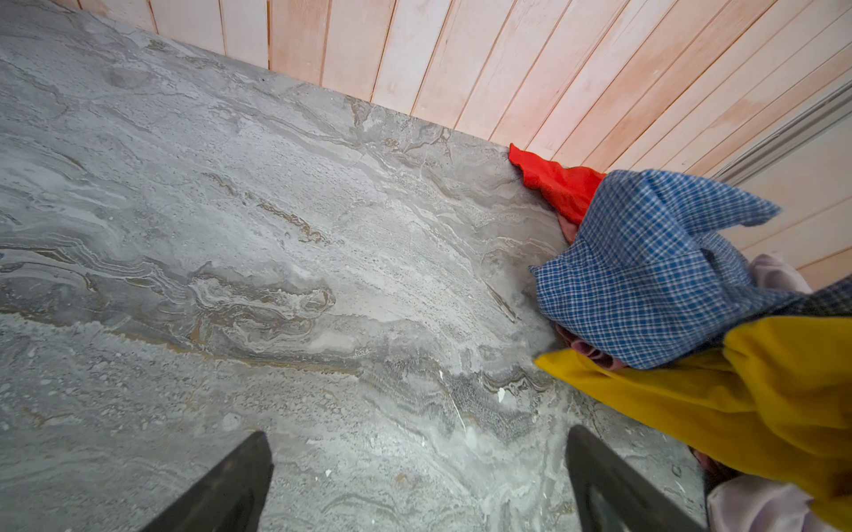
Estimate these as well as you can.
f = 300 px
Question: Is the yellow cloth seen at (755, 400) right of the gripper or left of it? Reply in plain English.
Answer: For alignment with the yellow cloth seen at (755, 400), the direction of travel is right.

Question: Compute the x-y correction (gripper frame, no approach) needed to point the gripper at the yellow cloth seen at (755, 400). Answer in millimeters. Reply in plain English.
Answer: The alignment correction needed for the yellow cloth seen at (755, 400) in the gripper's frame is 224 millimeters to the right and 69 millimeters down.

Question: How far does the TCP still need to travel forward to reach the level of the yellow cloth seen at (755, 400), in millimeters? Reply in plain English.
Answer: Ignoring sideways offset, the yellow cloth seen at (755, 400) is ahead of the fingertips along the tool axis by 77 millimeters.

